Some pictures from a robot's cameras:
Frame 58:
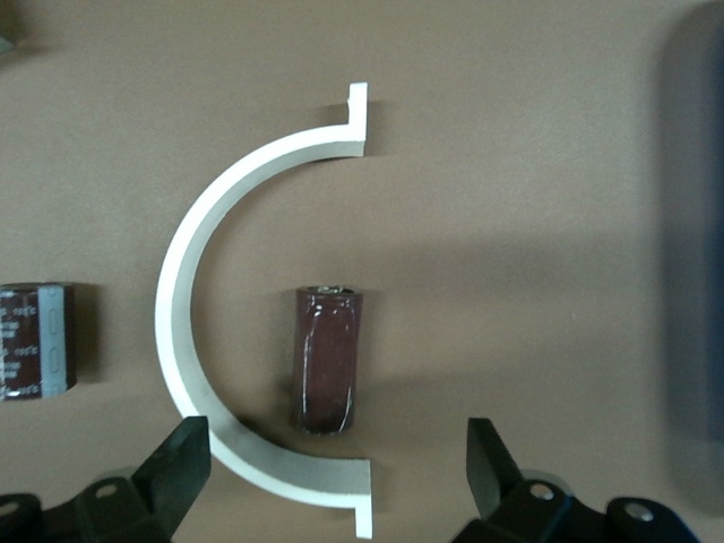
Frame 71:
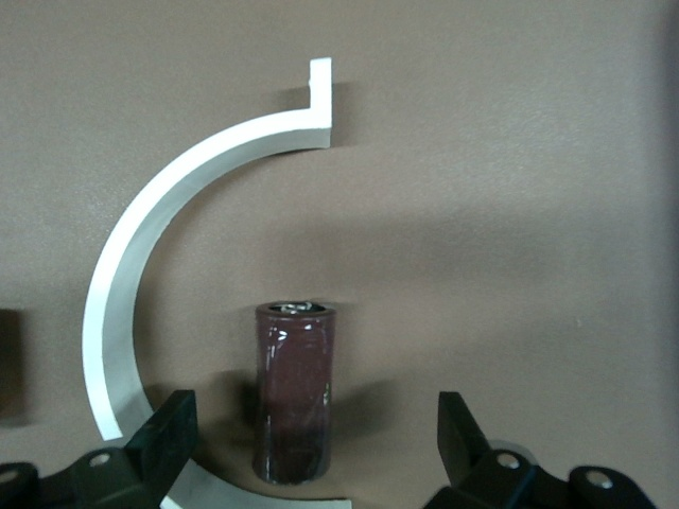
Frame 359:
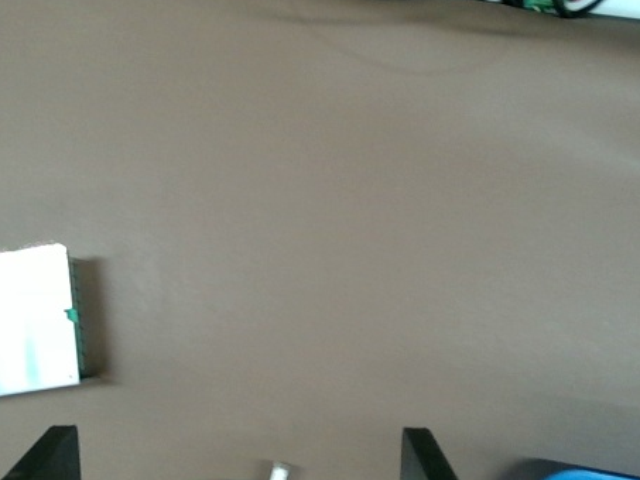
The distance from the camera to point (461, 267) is 412 mm.
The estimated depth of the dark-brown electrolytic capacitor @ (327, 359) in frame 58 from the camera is 184 mm.
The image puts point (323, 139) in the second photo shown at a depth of 151 mm.
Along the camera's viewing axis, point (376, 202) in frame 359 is 419 mm out.
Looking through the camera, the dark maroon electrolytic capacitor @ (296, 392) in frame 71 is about 143 mm away.
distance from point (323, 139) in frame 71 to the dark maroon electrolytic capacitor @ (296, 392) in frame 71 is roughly 91 mm
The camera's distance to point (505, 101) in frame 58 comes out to 207 mm.
